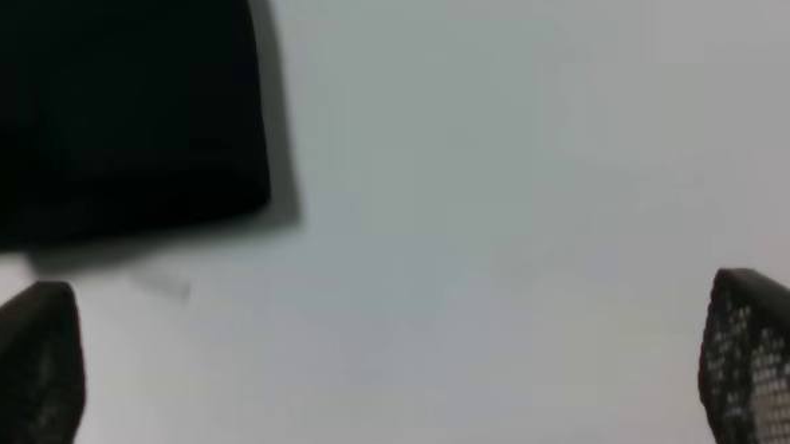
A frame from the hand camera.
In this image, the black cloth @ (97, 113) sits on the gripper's left.
